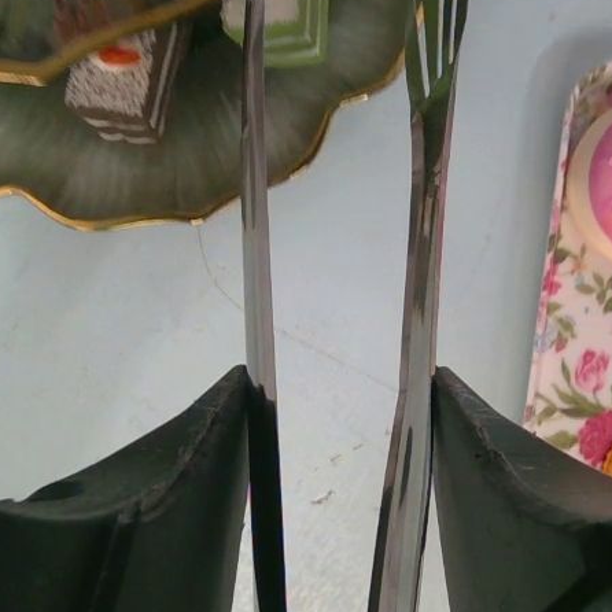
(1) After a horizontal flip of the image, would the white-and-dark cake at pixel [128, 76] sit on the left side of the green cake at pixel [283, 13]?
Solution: No.
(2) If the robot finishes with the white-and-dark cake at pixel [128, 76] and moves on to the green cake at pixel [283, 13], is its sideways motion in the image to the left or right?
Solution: Right.
